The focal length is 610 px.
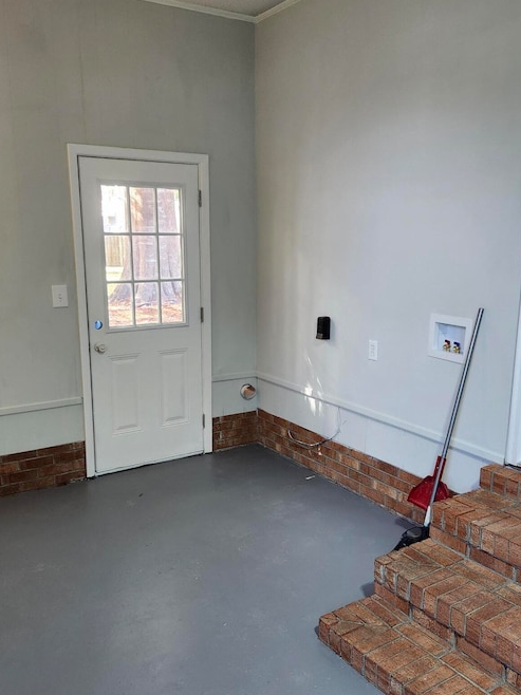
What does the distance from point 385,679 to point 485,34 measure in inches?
108

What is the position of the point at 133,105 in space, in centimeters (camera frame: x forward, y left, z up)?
(389, 81, 154)

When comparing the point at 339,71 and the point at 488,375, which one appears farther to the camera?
the point at 339,71

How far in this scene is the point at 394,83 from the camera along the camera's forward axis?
3291mm

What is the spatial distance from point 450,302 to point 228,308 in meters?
1.84

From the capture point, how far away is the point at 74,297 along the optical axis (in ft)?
12.5

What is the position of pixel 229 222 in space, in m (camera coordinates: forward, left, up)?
(4.39, 0.22, 0.90)

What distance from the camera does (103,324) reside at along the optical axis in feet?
12.9

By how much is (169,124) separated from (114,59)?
497 mm

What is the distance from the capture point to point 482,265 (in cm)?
291

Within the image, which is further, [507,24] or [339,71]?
[339,71]

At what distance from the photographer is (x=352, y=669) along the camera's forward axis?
2245mm

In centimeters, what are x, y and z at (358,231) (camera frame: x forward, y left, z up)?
(361, -58, 68)

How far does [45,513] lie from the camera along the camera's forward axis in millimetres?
3512

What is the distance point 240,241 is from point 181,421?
54.6 inches

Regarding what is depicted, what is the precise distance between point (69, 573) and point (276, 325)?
7.38 feet

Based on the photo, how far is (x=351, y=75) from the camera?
3.57 m

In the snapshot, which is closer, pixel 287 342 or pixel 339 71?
pixel 339 71

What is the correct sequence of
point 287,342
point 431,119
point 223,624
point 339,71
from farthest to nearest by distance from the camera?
1. point 287,342
2. point 339,71
3. point 431,119
4. point 223,624

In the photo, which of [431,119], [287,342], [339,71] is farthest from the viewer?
[287,342]

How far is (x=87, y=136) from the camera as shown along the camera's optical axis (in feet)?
12.3

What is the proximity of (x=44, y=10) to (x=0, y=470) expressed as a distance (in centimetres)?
275

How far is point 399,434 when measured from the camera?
11.4ft
